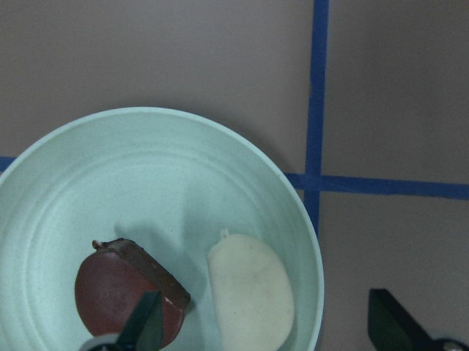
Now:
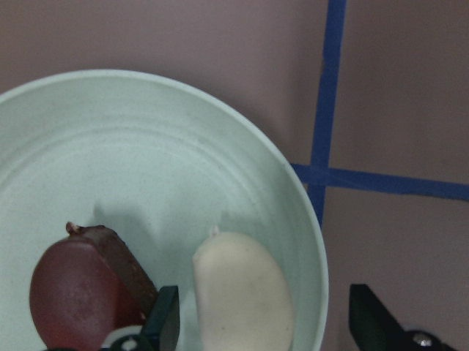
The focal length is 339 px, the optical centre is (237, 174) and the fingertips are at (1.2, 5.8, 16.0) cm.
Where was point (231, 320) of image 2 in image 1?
[240, 306]
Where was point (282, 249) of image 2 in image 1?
[284, 247]
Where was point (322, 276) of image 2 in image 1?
[317, 267]
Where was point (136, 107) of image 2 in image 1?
[156, 134]
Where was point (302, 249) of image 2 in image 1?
[300, 246]
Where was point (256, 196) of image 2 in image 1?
[260, 203]
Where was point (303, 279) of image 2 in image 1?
[302, 271]
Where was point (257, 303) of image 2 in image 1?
[262, 291]
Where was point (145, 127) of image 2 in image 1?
[164, 150]
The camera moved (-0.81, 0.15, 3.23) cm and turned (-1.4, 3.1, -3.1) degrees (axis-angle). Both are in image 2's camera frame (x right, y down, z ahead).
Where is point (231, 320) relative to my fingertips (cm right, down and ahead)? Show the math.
Same point in image 1: (240, 306)
Lens distortion: small
With the camera's turn undone = (240, 306) rotated by (1.4, -3.1, 3.1) degrees = (215, 296)
Shift in y = 296 - 320 = -24 px
Pixels from centre = 296 - 174 = 122 px
Depth = (focal length * move down - pixels from centre * move ahead) / shift = (339 * 0.15 - 122 * 3.23) / (-24) = (50.85 - 394.06) / (-24) = -343.21 / (-24) = 14.3 cm
Right of the camera = (x - centre x) * depth / focal length = (231 - 237) * 14.3 / 339 = -0.3 cm
Down from the camera = (y - centre y) * depth / focal length = (320 - 174) * 14.3 / 339 = 6.2 cm
From the fingertips = (right, down, depth) - fingertips = (-0.3, 6.2, 14.3) - (1.2, 5.8, 16.0) = (-1.5, 0.4, -1.7) cm
Is that point where the fingertips would close? yes
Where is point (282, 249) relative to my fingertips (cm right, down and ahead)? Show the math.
Same point in image 1: (284, 247)
Lens distortion: small
With the camera's turn undone = (284, 247) rotated by (1.4, -3.1, 3.1) degrees = (262, 240)
Shift in x = 262 - 282 = -20 px
Pixels from centre = 262 - 237 = 25 px
Depth = (focal length * move right - pixels from centre * move ahead) / shift = (339 * (-0.81) - 25 * 3.23) / (-20) = (-274.59 - 80.75) / (-20) = -355.34 / (-20) = 17.8 cm
Right of the camera = (x - centre x) * depth / focal length = (282 - 237) * 17.8 / 339 = 2.4 cm
Down from the camera = (y - centre y) * depth / focal length = (249 - 174) * 17.8 / 339 = 3.9 cm
From the fingertips = (right, down, depth) - fingertips = (2.4, 3.9, 17.8) - (1.2, 5.8, 16.0) = (1.2, -1.9, 1.8) cm
Is that point where the fingertips would close? no
